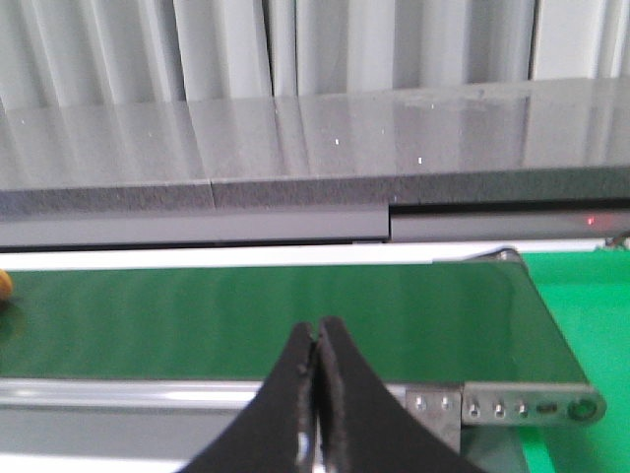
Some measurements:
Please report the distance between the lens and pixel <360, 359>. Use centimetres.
9.3 cm
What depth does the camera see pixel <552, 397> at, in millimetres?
285 mm
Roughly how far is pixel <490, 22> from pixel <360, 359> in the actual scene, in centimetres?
118.4 cm
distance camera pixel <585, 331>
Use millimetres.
438 mm
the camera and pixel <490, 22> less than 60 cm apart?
No
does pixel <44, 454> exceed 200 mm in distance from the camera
Yes
